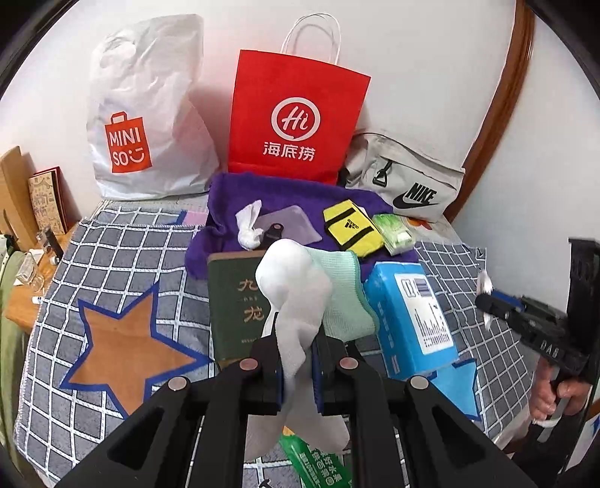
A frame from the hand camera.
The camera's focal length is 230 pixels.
the purple towel at [300, 202] depth estimate: 43.5 cm.
closer to camera (the blue tissue pack at [412, 311] vs the green pack at [394, 233]): The blue tissue pack.
closer one (the green book at [233, 300], the bed at [112, 258]): The green book.
the yellow pouch at [352, 229] camera distance: 35.7 cm.
the surface at [246, 223] or the surface at [401, 374] farther away: The surface at [246, 223].
